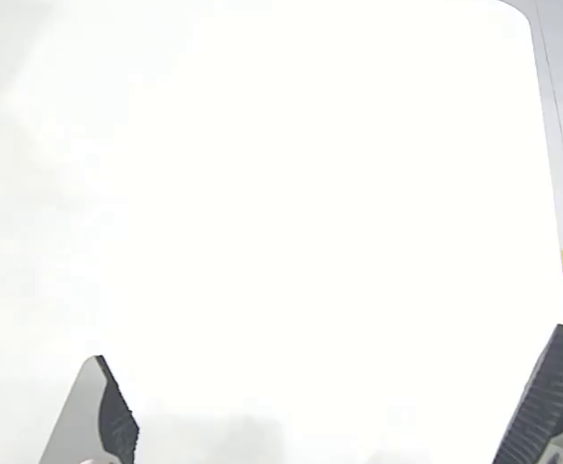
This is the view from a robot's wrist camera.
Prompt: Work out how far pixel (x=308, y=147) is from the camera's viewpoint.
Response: Approx. 285 millimetres

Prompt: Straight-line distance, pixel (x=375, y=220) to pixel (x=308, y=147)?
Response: Approx. 67 millimetres

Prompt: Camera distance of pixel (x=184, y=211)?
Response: Approx. 256 millimetres

